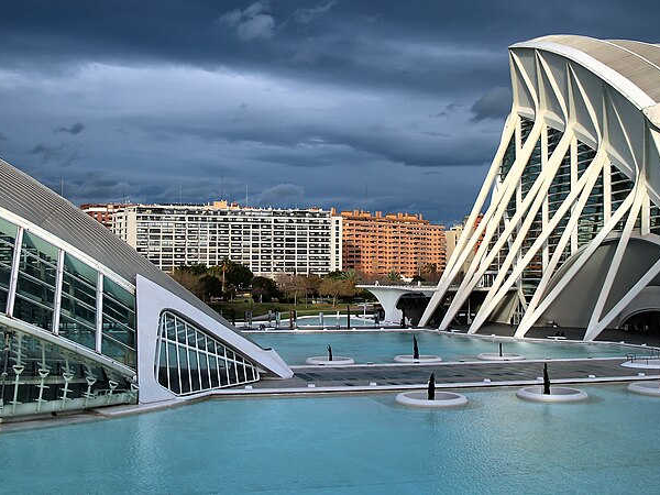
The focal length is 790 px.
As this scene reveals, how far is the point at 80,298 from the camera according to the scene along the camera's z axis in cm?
2482

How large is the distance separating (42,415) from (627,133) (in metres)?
42.1

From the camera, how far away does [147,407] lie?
25.3m

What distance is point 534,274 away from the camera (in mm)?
65328

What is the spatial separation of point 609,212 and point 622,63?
34.1 feet

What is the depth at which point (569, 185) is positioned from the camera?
62260 mm

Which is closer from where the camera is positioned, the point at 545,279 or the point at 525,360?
the point at 525,360

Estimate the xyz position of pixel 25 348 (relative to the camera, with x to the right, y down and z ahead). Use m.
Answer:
(-9.08, 3.01, 23.49)

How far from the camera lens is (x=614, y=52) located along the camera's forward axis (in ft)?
184

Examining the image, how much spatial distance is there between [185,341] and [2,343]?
6780 mm

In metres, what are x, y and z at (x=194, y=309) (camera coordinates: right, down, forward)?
(-5.02, 2.30, 29.05)

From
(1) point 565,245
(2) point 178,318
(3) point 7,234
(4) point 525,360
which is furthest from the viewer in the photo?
(1) point 565,245

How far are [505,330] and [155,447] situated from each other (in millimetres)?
45145

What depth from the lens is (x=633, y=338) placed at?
174 ft

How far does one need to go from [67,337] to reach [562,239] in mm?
39821

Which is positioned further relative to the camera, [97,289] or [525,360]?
[525,360]

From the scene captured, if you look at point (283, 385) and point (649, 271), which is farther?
point (649, 271)

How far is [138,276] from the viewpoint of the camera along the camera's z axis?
1079 inches

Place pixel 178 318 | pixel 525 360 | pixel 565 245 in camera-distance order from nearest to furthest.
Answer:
pixel 178 318
pixel 525 360
pixel 565 245

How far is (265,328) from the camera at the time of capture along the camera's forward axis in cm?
6620

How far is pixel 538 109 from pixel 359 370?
33.3 m

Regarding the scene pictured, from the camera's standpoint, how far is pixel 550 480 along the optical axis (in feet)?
57.8

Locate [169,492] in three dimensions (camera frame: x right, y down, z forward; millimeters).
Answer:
(-3436, 5255, 16885)
